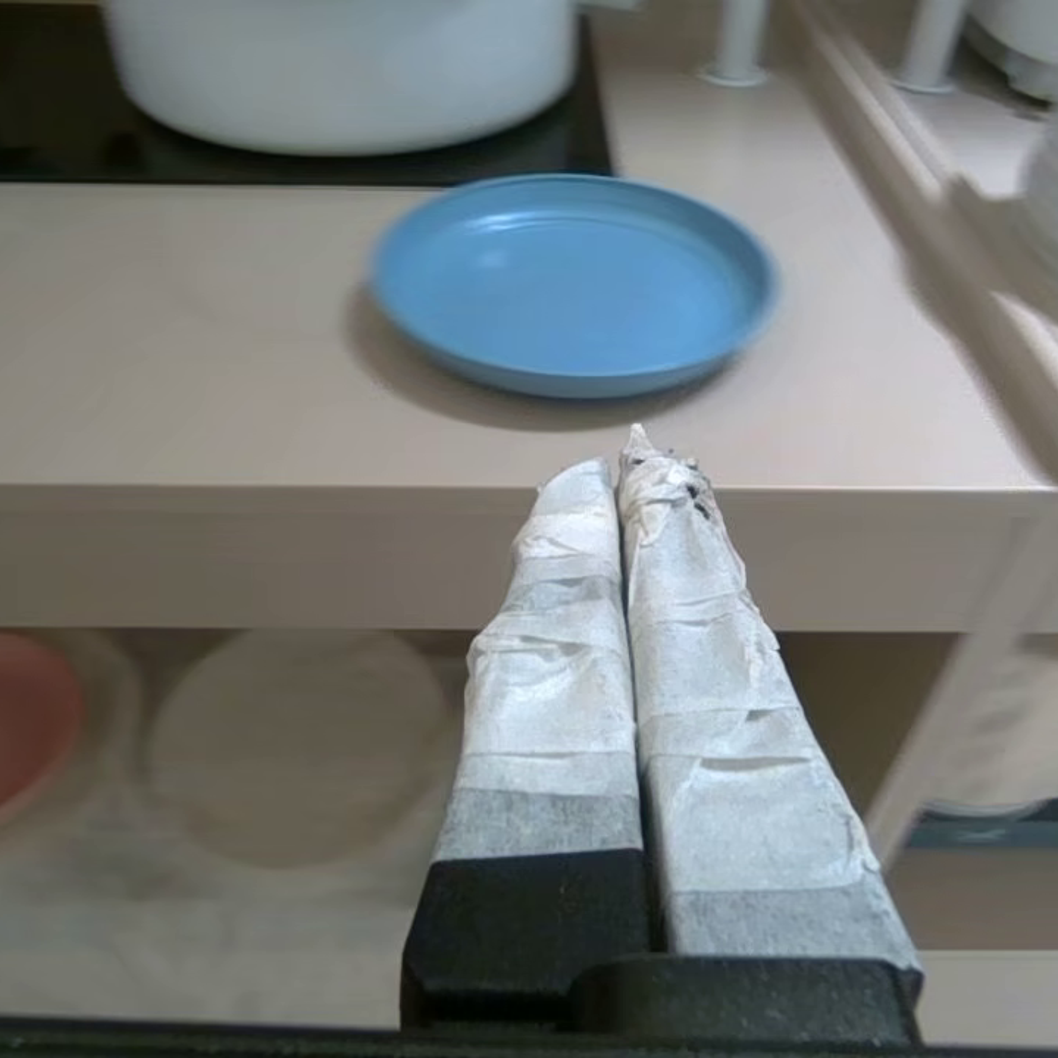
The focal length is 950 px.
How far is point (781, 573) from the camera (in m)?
0.409
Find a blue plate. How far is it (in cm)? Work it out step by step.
Location: (576, 288)
Opposite edges: (373, 286), (776, 286)
Span in pixels = 776 − 373 = 403 px
True span ≈ 18.9 cm
Depth = focal length × true span / span in pixels = 950 × 18.9 / 403 = 44.6 cm
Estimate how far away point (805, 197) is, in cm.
55.7
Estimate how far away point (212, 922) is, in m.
0.694
